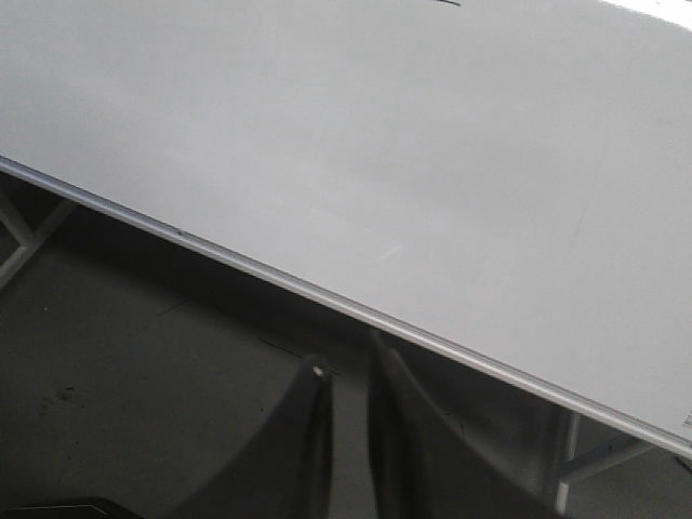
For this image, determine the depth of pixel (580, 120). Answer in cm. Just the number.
39.4
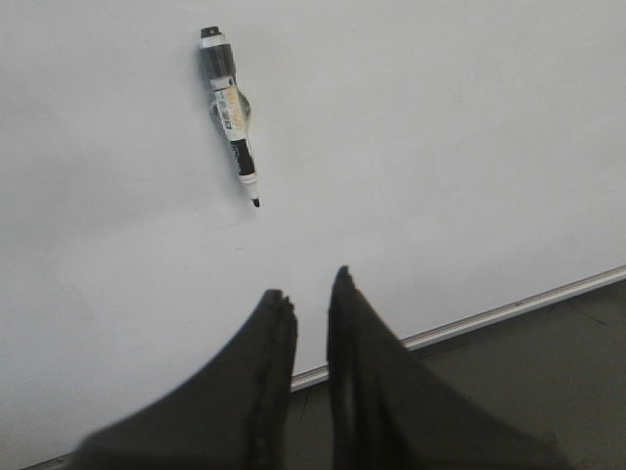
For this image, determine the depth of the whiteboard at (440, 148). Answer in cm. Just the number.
42.7
